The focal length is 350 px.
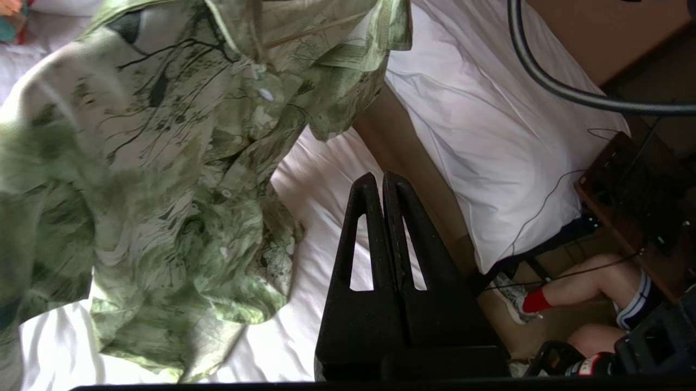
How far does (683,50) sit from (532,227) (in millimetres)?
1833

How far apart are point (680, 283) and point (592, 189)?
0.33m

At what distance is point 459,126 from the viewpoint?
132.6 centimetres

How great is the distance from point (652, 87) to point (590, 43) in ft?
1.80

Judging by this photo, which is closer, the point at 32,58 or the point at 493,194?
the point at 32,58

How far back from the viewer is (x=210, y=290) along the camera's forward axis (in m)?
0.59

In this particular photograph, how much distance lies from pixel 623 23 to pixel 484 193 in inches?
62.34

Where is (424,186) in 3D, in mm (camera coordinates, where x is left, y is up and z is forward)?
(-383, 67, 1745)

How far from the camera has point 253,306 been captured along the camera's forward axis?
61.5cm

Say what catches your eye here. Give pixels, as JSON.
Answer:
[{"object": "shirt", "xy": [163, 163]}]

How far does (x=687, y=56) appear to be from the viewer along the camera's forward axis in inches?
81.67

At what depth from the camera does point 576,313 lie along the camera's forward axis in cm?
149.7

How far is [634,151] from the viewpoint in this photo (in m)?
1.21

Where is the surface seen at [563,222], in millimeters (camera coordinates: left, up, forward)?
(-797, -86, 1284)

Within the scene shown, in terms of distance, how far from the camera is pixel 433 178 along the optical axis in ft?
5.43

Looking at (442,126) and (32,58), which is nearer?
(32,58)

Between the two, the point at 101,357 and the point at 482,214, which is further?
the point at 482,214

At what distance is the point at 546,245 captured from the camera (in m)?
1.36
